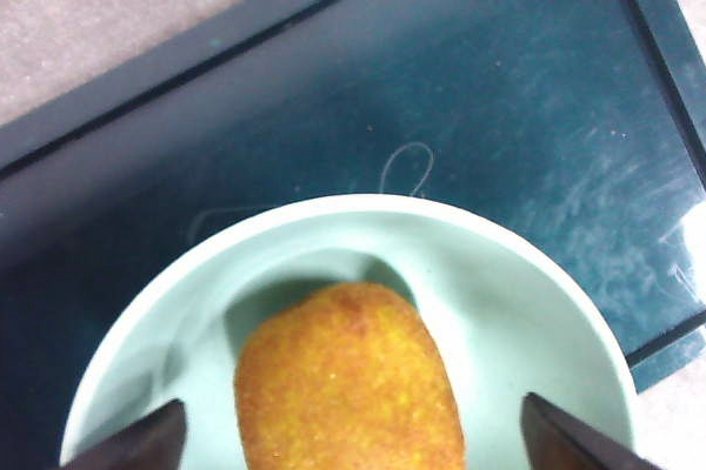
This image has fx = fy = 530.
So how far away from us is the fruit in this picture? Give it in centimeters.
12 cm
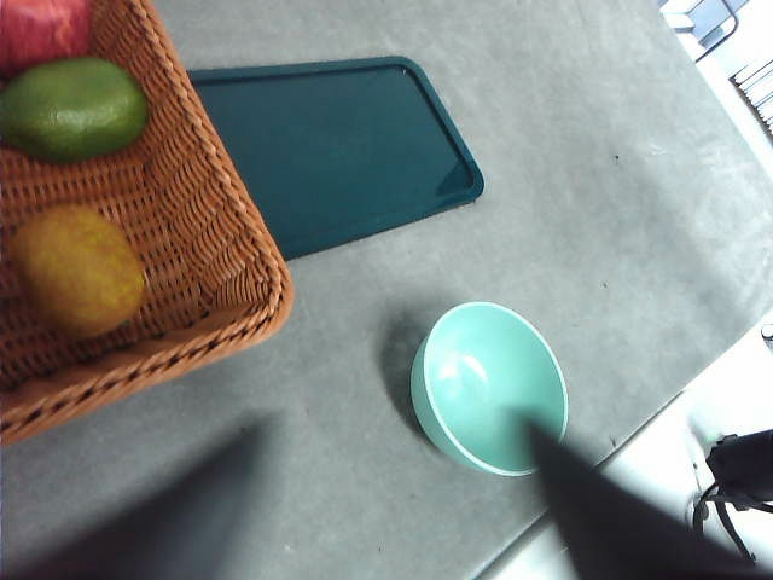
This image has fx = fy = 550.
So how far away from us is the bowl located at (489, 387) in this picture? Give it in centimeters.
43 cm
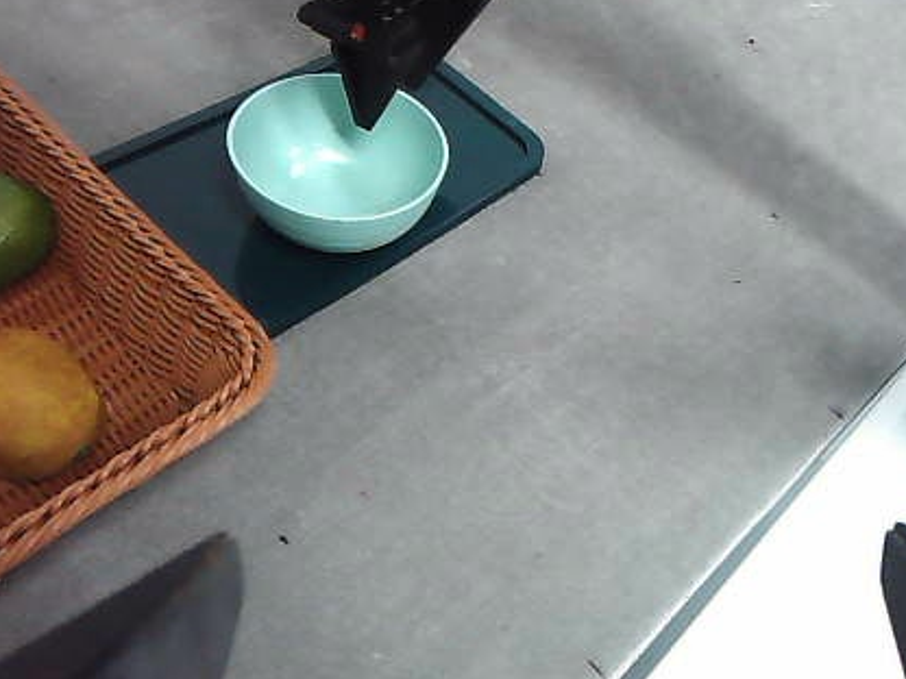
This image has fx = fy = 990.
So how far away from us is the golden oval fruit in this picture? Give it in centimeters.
43 cm
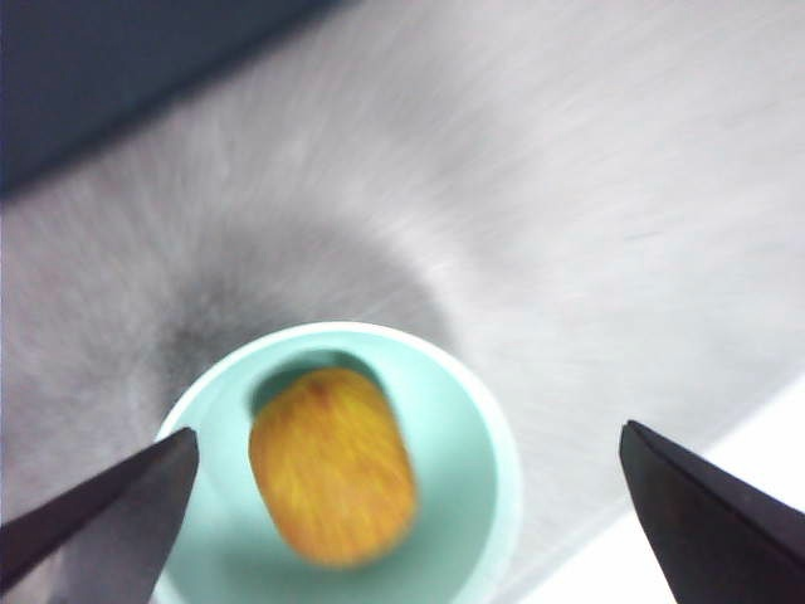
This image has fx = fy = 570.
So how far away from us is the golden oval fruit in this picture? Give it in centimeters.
21 cm
